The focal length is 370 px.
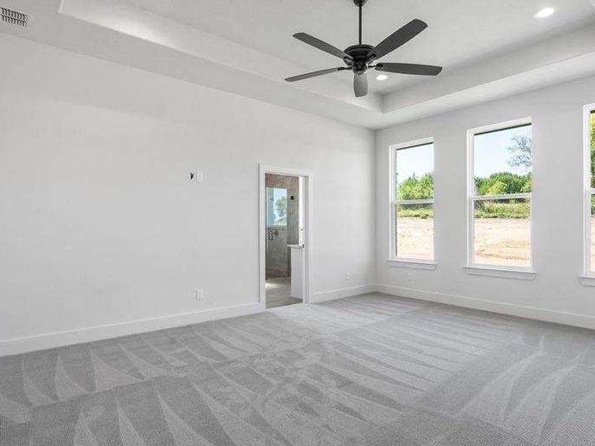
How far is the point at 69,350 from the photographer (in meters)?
3.65

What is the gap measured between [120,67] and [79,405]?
3.36 meters

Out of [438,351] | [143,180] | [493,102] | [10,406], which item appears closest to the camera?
[10,406]

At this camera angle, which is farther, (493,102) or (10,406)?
(493,102)

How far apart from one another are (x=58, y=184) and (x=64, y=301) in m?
1.16

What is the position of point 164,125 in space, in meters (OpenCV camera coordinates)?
(-1.56, -1.15, 4.44)

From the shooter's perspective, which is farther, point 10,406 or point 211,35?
point 211,35

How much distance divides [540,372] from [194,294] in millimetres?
3667

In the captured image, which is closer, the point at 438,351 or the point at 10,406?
the point at 10,406

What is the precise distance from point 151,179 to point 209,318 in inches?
72.3

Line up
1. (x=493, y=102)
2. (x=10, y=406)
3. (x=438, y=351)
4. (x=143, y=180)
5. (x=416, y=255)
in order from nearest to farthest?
(x=10, y=406) → (x=438, y=351) → (x=143, y=180) → (x=493, y=102) → (x=416, y=255)

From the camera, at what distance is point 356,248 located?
6.57m

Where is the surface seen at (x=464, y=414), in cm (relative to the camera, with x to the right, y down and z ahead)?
(108, 123, 239)

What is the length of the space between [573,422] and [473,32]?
361 centimetres

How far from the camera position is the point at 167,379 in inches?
117

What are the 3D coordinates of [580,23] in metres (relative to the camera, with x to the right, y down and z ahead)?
(2.84, -2.00, 3.67)

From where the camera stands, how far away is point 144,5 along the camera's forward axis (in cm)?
348

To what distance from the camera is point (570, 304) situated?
4.46m

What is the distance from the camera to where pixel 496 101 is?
5166 mm

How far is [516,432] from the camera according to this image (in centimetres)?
218

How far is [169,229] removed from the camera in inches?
177

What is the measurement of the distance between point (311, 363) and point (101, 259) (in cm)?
246

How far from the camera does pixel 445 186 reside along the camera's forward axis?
576 cm
